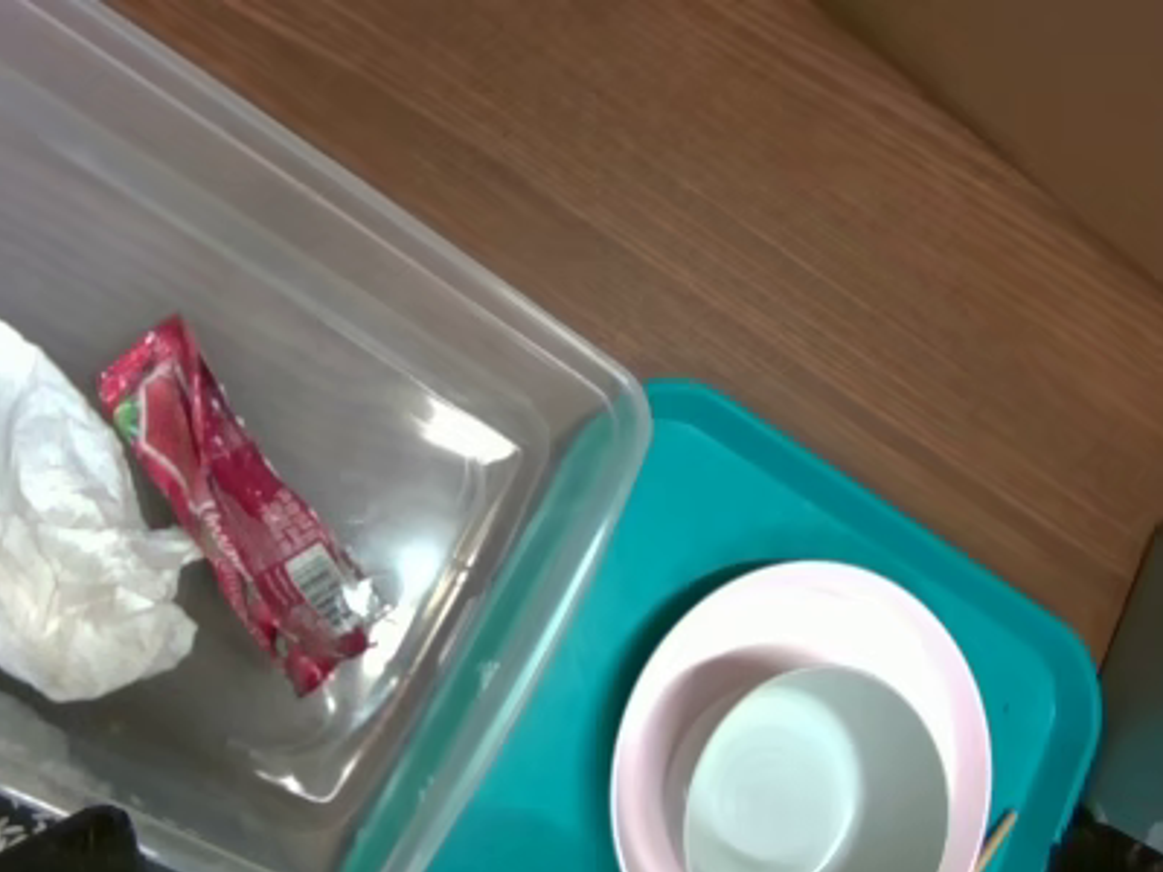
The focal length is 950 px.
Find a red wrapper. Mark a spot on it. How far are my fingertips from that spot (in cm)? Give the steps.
Where the fingertips would meet: at (590, 860), depth: about 9.5 cm
Red wrapper: at (295, 585), depth: about 33.8 cm
Ahead = object depth - fingertip depth = 33.8 - 9.5 = 24.3 cm
Right of the fingertips: about -10.8 cm
Down from the fingertips: about -1.2 cm
Straight-line distance = sqrt(ahead^2 + right^2 + down^2) = sqrt(24.3^2 + (-10.8)^2 + (-1.2)^2) = 26.6 cm
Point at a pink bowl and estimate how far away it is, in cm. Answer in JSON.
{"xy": [806, 614], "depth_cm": 41.7}
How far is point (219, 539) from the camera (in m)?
0.32
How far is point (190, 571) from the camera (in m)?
0.34
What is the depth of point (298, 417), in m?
0.36
